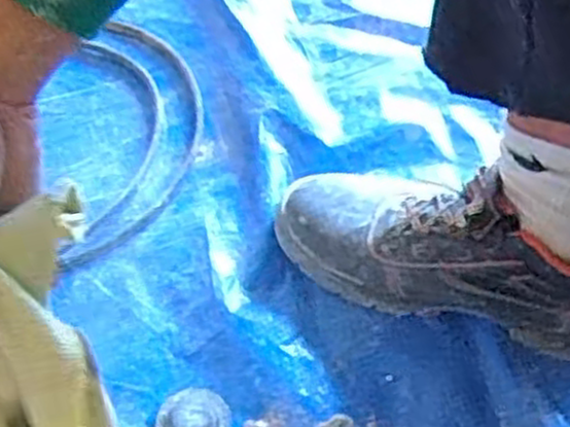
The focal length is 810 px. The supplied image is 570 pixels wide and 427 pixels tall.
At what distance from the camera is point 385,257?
1.988 ft

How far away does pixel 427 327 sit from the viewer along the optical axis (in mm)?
634

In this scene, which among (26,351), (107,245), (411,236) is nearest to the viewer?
(26,351)

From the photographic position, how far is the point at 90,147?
0.729m

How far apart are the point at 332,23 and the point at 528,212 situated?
0.374 metres

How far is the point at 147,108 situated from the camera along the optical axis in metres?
0.769

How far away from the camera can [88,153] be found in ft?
2.375

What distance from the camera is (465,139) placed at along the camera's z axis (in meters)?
0.739

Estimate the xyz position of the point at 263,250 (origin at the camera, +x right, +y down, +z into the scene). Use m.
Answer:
(-0.017, 0.031, 0.664)

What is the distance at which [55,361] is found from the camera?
0.333m

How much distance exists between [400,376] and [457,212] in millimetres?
134

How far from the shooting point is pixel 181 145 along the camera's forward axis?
2.408ft

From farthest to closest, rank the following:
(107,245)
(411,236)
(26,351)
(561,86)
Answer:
(107,245) → (411,236) → (561,86) → (26,351)

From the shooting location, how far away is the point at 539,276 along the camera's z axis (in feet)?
1.791

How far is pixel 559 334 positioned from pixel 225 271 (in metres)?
0.256

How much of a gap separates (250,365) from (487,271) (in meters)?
0.186

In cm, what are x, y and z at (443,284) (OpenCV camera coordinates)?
(11.6, 5.2, 59.3)

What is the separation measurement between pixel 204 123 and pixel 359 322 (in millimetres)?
243

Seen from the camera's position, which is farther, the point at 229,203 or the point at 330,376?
the point at 229,203

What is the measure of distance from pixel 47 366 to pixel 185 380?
0.283 m

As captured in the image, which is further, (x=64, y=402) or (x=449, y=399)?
(x=449, y=399)

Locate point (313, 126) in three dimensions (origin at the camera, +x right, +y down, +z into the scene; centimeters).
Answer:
(2.5, -7.8, 71.8)

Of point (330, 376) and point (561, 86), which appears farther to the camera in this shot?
point (330, 376)
